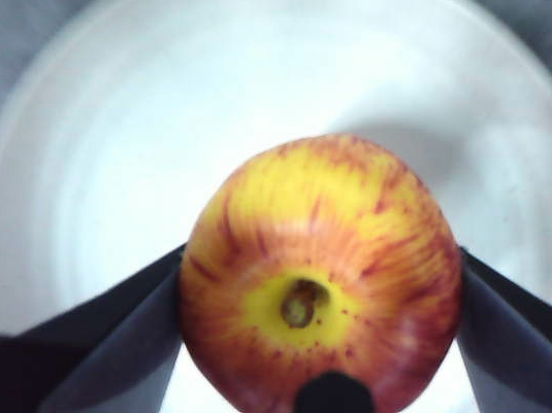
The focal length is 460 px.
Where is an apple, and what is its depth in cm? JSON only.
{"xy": [321, 268], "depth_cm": 9.4}
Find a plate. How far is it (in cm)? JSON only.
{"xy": [238, 49], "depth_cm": 17.0}
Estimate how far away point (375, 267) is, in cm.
9.3
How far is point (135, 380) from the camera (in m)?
0.093
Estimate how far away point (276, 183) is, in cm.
9.8
